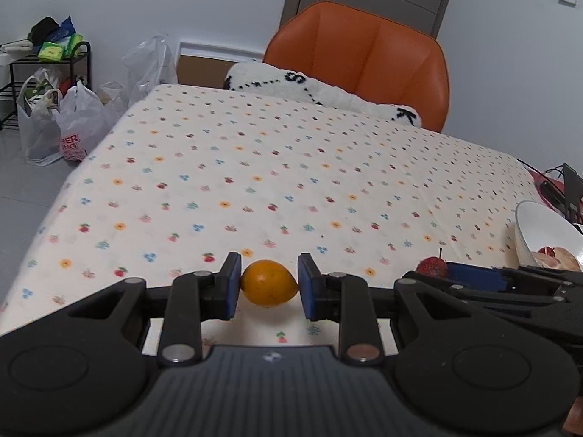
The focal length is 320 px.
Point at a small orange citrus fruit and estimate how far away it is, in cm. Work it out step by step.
Pixel: (269, 283)
Edges: (247, 299), (287, 268)
Size in pixels = √((287 - 247)² + (299 - 268)²) = 51 px
Real size ≈ 2.3 cm
Distance from the camera = focal length · real size / size in pixels = 320 · 2.3 / 51 = 14.4 cm
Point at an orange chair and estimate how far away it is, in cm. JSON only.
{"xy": [364, 54], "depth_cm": 75.3}
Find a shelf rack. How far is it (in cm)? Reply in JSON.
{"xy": [41, 61], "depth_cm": 119.6}
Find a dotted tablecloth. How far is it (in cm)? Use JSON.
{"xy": [274, 165], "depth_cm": 30.1}
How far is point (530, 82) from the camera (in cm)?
88.0
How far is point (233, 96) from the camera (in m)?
0.419
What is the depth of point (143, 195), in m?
0.228
